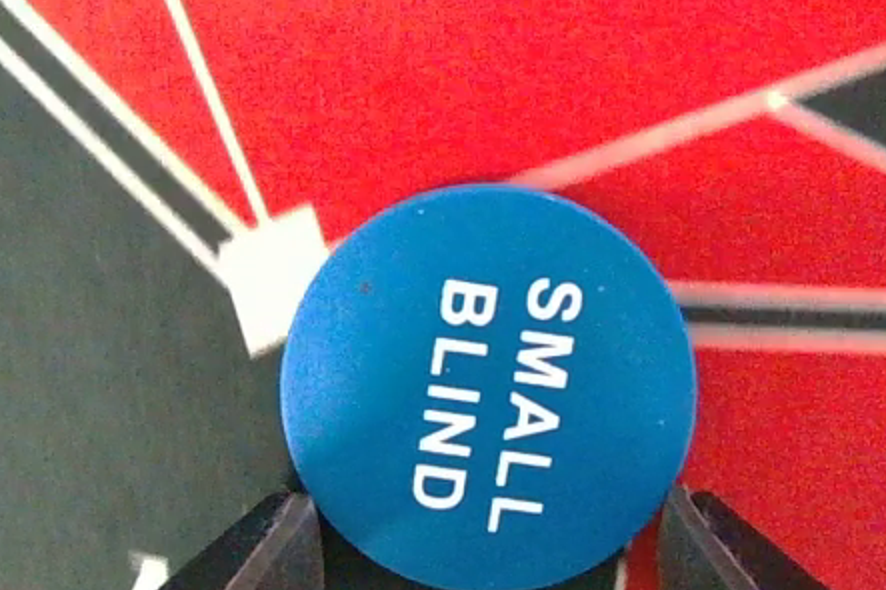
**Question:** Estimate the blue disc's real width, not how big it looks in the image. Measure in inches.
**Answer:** 1.8

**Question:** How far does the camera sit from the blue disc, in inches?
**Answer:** 3.4

